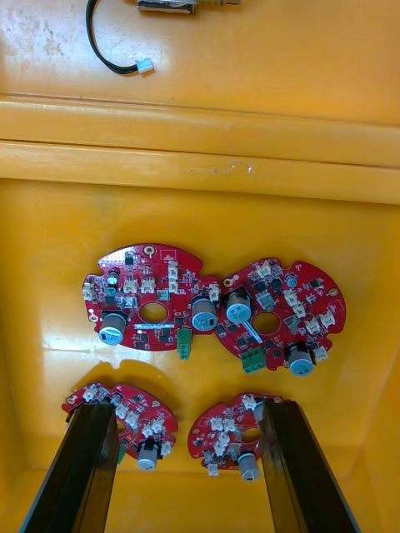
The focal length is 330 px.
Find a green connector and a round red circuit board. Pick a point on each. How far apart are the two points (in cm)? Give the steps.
Green connector: pixel (253, 360), depth ≈ 23.4 cm
Round red circuit board: pixel (303, 302), depth ≈ 22.2 cm
Gap across the image ≈ 5.3 cm
Depth gap = 23.4 − 22.2 = 1.2 cm
Distance = √(gap across the image² + depth gap²) = √(5.3² + 1.2²) = 5.4 cm
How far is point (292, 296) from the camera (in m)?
0.213
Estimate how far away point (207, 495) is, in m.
0.286
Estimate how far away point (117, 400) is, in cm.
24.7
